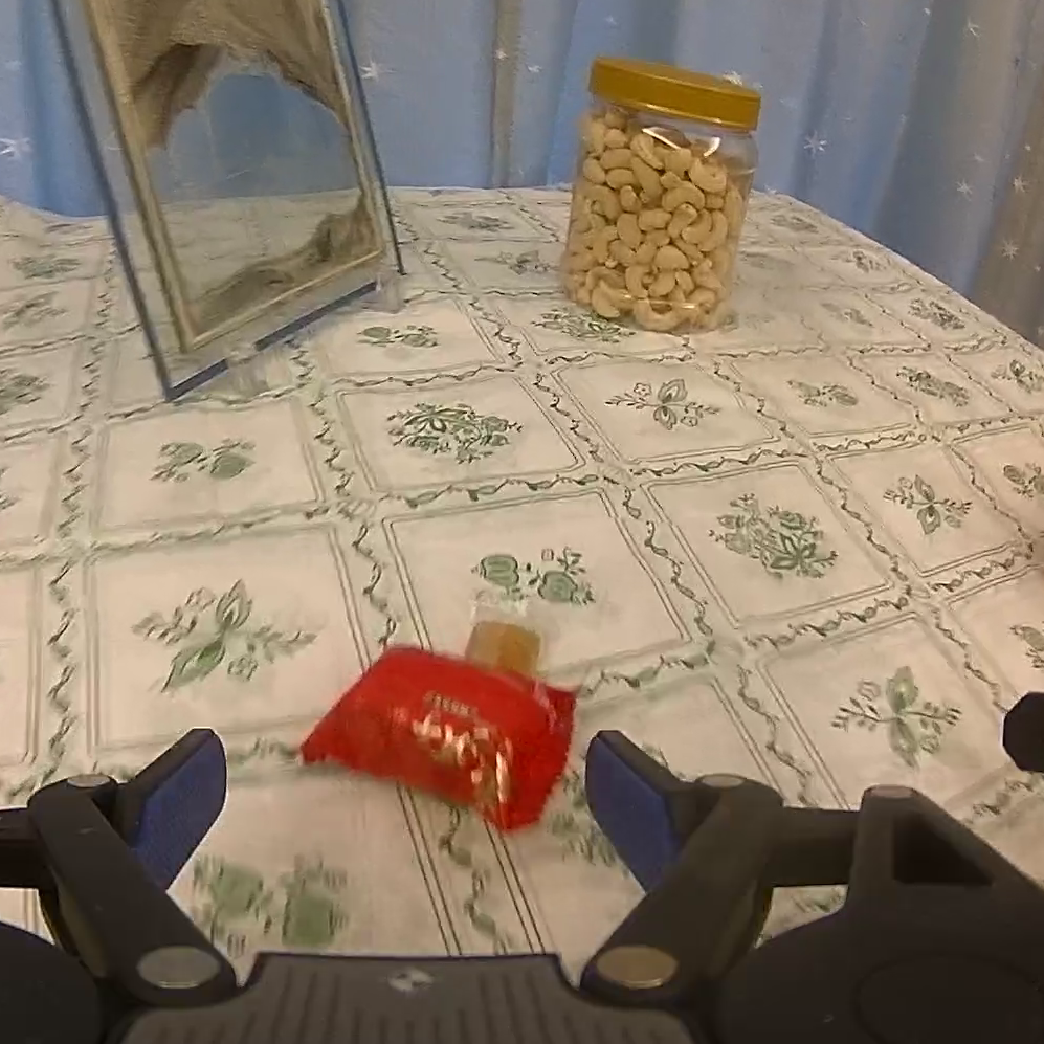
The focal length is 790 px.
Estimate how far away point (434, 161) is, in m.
0.578
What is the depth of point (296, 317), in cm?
35.1
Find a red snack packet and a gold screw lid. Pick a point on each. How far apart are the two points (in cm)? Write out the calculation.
Red snack packet: at (471, 734), depth ≈ 17.5 cm
Gold screw lid: at (658, 87), depth ≈ 31.8 cm
Gap in the image plane ≈ 28.8 cm
Depth gap = 31.8 - 17.5 = 14.3 cm
Distance = √(gap in the image plane² + depth gap²) = √(28.8² + 14.3²) = 32.2 cm
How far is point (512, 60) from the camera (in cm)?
54.6
